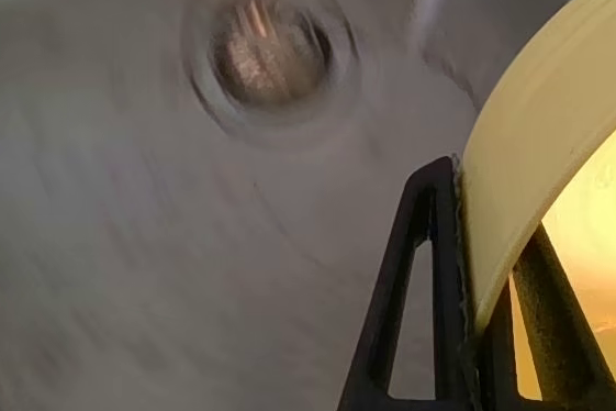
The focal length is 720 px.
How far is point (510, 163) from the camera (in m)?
0.110
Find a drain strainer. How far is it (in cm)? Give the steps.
Pixel: (270, 46)
Edges: (188, 66), (354, 50)
Span in pixels = √((354 - 188)² + (66 - 50)²) = 167 px
True span ≈ 12.2 cm
Distance = focal length × true span / span in pixels = 720 × 12.2 / 167 = 52.6 cm
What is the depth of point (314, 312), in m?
0.485
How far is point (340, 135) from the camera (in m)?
0.522
